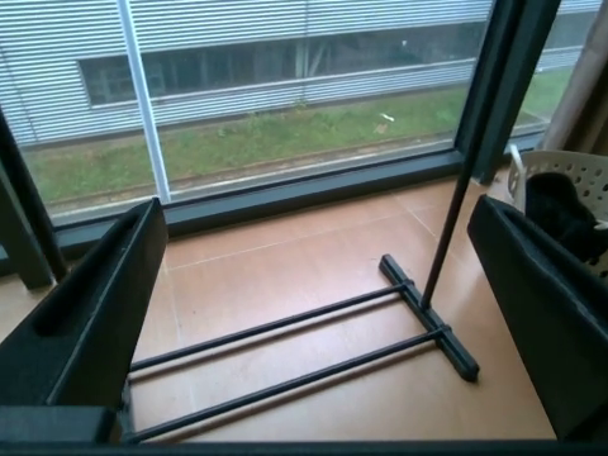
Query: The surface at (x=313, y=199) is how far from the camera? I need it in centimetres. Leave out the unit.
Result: 124.1
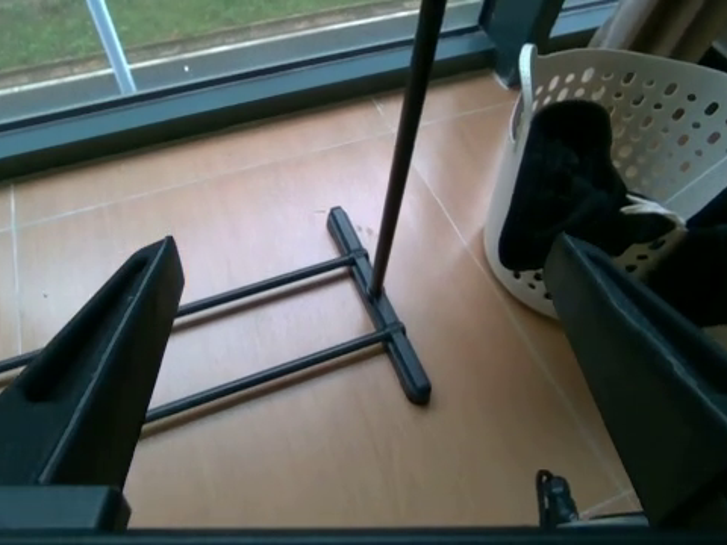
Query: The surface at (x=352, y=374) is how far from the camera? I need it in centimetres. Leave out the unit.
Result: 73.4
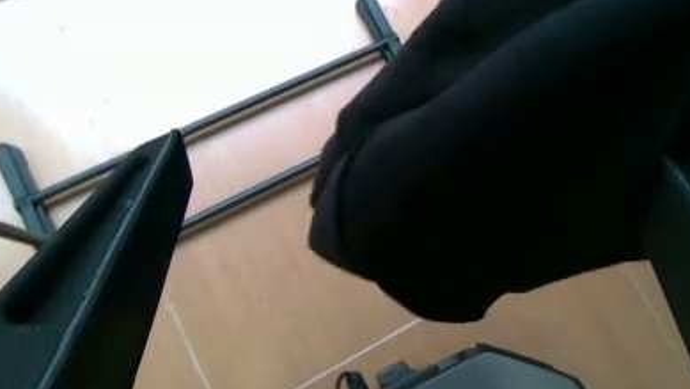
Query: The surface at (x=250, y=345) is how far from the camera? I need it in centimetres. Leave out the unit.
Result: 103.2
